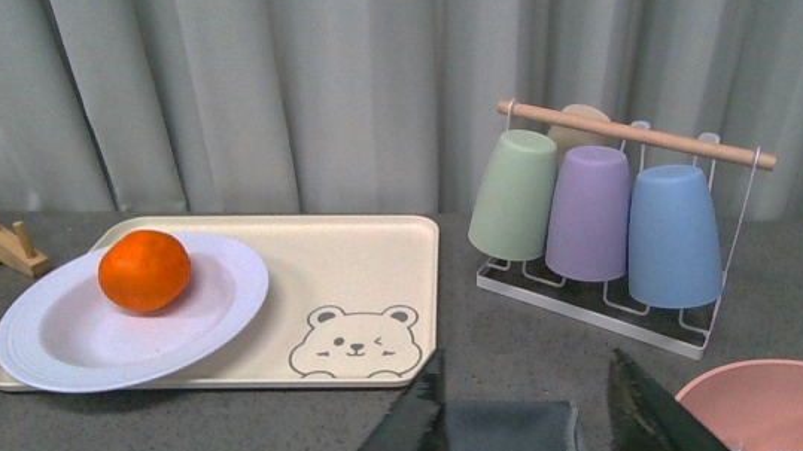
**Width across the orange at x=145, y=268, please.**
It's about 7.8cm across.

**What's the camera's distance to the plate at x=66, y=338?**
53.8cm.

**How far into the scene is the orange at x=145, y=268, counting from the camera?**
That's 54.3cm.

